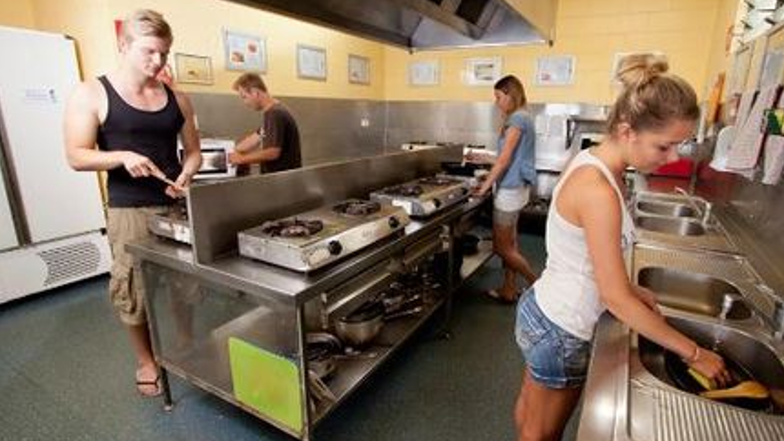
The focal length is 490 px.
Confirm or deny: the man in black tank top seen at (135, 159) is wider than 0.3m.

yes

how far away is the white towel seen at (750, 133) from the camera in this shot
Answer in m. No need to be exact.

2.0m

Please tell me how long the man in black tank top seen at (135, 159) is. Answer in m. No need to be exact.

1.6m

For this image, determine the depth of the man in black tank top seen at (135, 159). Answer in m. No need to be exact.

2.0m

